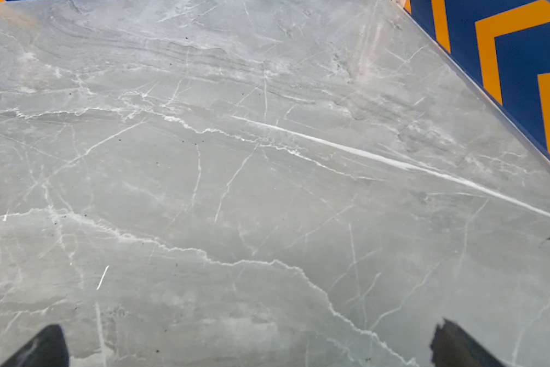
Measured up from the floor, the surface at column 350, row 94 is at 0.00 m.
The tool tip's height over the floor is 0.08 m.
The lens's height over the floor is 0.18 m.
